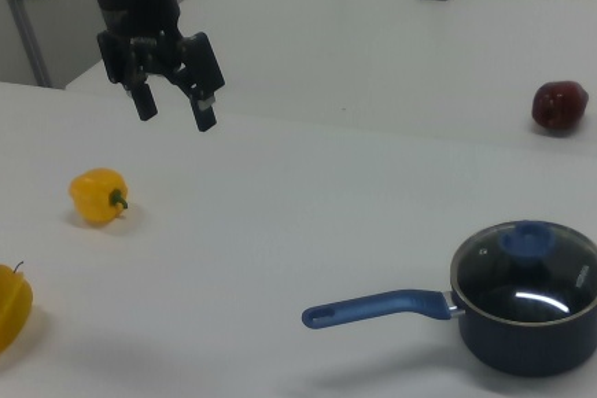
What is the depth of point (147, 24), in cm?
80.8
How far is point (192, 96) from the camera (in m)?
0.841
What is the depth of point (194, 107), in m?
0.852
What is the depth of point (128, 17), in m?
0.803
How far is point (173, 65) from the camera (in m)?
0.842
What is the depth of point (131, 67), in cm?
87.1
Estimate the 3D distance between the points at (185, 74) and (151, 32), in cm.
5.6
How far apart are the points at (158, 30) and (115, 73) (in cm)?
11.1
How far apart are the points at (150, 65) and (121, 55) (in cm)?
6.0
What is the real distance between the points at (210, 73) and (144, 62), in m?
0.076
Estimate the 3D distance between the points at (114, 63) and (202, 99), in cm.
12.2
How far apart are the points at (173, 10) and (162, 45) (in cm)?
3.7
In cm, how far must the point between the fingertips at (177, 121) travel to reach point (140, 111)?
4.6
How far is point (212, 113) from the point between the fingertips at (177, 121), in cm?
5.9
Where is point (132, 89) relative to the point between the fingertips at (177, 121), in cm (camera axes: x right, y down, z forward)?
-5.0, -3.4, 0.3
